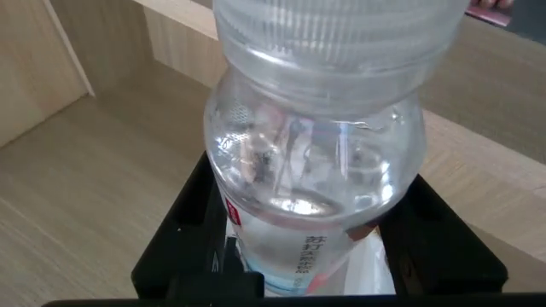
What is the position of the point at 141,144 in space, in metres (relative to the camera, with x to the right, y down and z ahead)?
(-0.215, -0.013, 0.458)

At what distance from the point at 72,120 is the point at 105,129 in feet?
0.182

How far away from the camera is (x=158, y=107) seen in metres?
0.510

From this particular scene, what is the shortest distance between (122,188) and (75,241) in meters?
0.088

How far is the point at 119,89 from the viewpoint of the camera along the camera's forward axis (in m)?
0.519

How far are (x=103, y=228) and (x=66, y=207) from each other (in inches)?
2.40

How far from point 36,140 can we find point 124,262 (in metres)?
0.249

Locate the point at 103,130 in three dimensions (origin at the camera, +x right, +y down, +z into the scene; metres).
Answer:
(-0.280, -0.036, 0.460)

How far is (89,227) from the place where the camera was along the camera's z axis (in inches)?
14.38

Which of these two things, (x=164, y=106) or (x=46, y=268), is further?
(x=164, y=106)

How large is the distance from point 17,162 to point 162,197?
21.2 cm

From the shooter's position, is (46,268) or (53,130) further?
(53,130)

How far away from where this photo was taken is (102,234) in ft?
1.190

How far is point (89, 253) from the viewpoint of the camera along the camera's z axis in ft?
1.137

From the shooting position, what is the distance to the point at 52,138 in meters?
0.433

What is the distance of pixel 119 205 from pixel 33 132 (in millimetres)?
195

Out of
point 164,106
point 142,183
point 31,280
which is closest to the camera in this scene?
point 31,280

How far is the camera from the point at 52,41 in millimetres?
417

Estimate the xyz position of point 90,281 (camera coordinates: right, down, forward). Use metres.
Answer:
(-0.217, 0.155, 0.329)

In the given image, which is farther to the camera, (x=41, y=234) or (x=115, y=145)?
(x=115, y=145)

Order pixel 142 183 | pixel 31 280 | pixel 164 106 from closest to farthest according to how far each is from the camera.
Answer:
pixel 31 280, pixel 142 183, pixel 164 106

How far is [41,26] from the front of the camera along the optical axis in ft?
1.299

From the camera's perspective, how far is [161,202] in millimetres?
404
